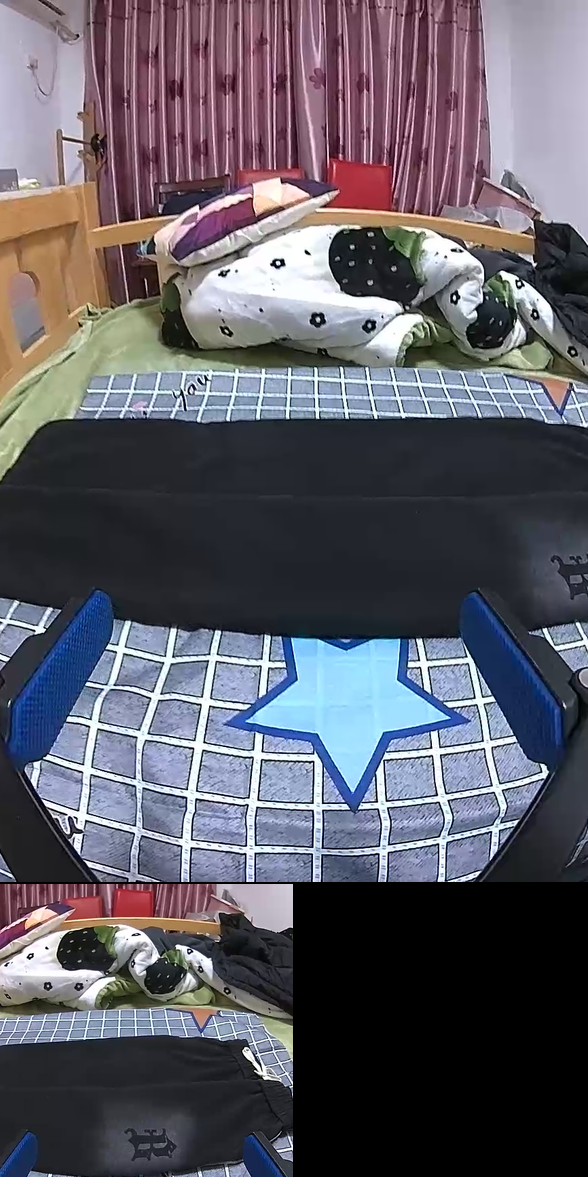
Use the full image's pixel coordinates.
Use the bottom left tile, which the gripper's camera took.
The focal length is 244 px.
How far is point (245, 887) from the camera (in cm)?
170.6
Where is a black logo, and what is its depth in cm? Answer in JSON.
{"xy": [151, 1143], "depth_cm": 33.3}
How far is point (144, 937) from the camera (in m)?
0.638
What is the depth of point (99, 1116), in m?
0.364
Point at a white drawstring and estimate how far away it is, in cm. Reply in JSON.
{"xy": [261, 1066], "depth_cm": 45.7}
